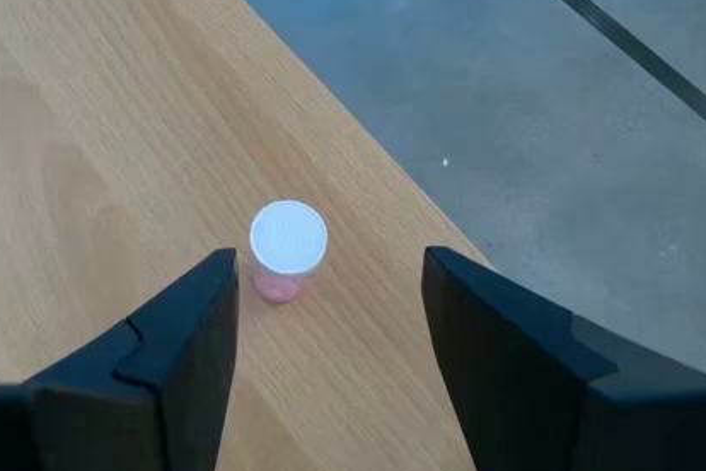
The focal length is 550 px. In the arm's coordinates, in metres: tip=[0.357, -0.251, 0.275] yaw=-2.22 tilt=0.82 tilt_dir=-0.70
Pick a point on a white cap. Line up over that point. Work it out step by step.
White cap: at (289, 250)
Where the gripper would land: (297, 363)
Error right in the image ≈ -0.006 m
Error up in the image ≈ 0.028 m
Image right, in the arm's axes = (cos(yaw), sin(yaw)) = (cos(-2.22), sin(-2.22)) = (-0.605, -0.797)
Image up, in the arm's axes = (-sin(yaw), cos(yaw)) = (0.797, -0.605)
Move = error right × image right + error up × image up = -0.006 × (-0.605, -0.797) + 0.028 × (0.797, -0.605) = (0.026, -0.012) m
Target = tip + move = (0.357, -0.251) + (0.026, -0.012) = (0.383, -0.263) m
Distance to move = √(0.026² + (-0.012)²) = 0.029 m
Lined up before the move (within 0.02 m)? 0.029 ≥ 0.02, so no
